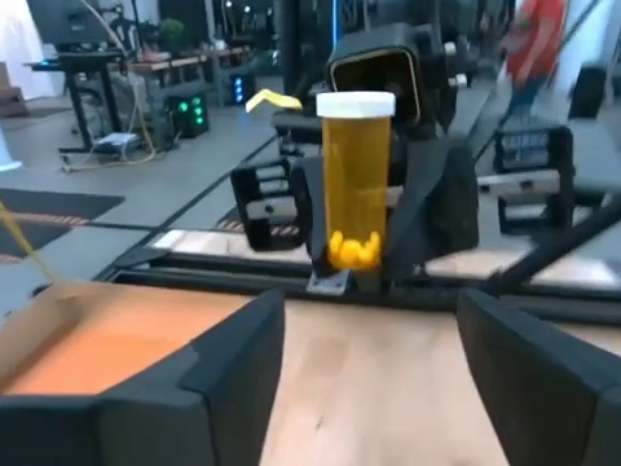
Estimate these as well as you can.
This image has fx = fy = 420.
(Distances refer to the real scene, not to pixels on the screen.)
The straight-line distance between the point at (137, 108) and the point at (35, 18) is 1.0 m.
From the viewpoint of this photo, the point at (144, 166) is 3.9 m away.
The depth of the point at (421, 77) is 0.2 m.
